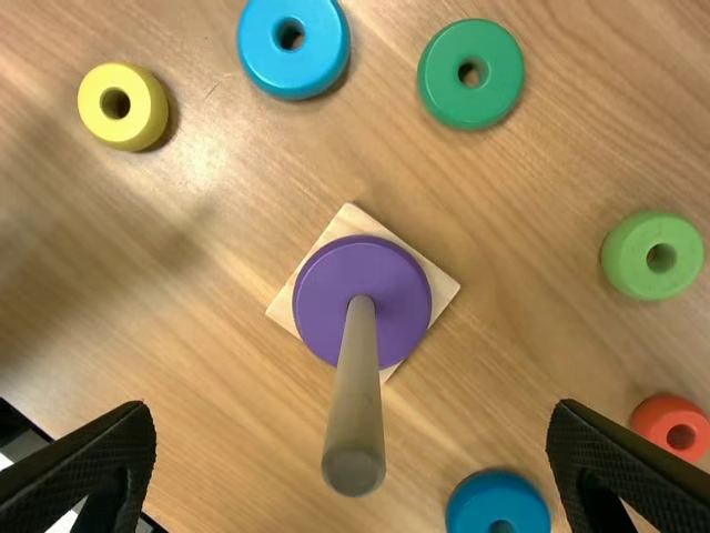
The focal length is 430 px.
The spot at pixel (231,38) — depth, in centimeters? Answer in a sentence.
It's about 25.2 cm away.
So is the spot at pixel (494,224) further from the camera than 20 cm, would you say? (Y/N)
Y
Could you estimate how far the spot at pixel (318,183) is from the camera, in centimeters? Answer in a sentence.
It's roughly 26.4 cm from the lens.
Depth to the spot at pixel (77,52), please. I need it in centimeters. Answer in a sentence.
That's 25.6 cm.
I'd like the distance from the camera to the spot at pixel (688,401). I need it in centimeters. Tell me briefly.
Around 26.7 cm.
How far does the camera sit from the spot at pixel (117,137), in centimeters? Tell me briefly.
Around 24.3 cm.
